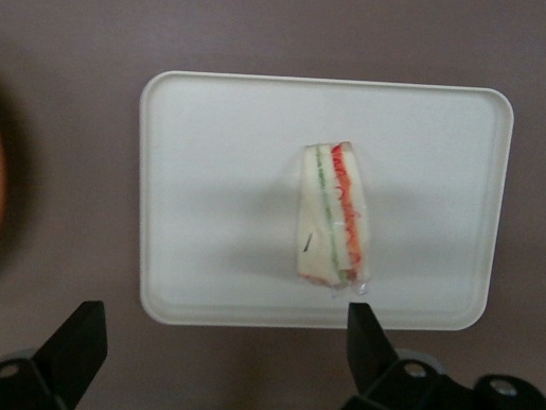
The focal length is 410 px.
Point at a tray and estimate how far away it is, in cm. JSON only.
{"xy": [214, 181], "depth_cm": 42.8}
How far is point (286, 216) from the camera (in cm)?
43.7
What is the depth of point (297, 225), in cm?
43.9
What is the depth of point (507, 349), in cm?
47.1
